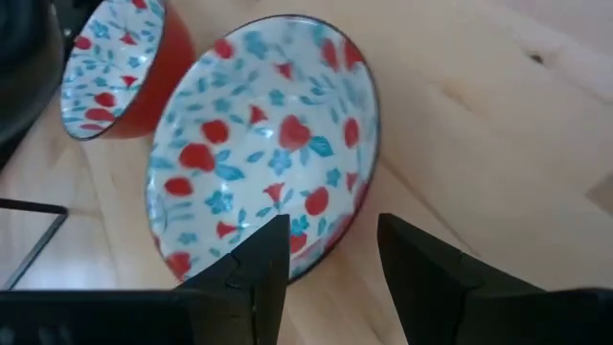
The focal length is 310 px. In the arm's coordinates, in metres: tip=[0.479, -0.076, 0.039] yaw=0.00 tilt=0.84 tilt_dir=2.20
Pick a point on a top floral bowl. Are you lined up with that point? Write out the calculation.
Top floral bowl: at (264, 149)
Where the gripper would land if it went straight down: (337, 229)
Offset right in the image ~ -0.061 m
Offset up in the image ~ 0.054 m
Image right, in the arm's axes = (cos(yaw), sin(yaw)) = (cos(0.00), sin(0.00)) = (1.000, 0.000)
Image up, in the arm's axes = (-sin(yaw), cos(yaw)) = (0.000, 1.000)
Move = offset right * image right + offset up * image up = -0.061 * (1.000, 0.000) + 0.054 * (0.000, 1.000) = (-0.061, 0.054) m
Goal = tip + move = (0.479, -0.076) + (-0.061, 0.054) = (0.418, -0.022) m
Distance to move = sqrt((-0.061)**2 + 0.054**2) = 0.081 m
Lined up (within 0.02 m)? 0.081 >= 0.02, so no
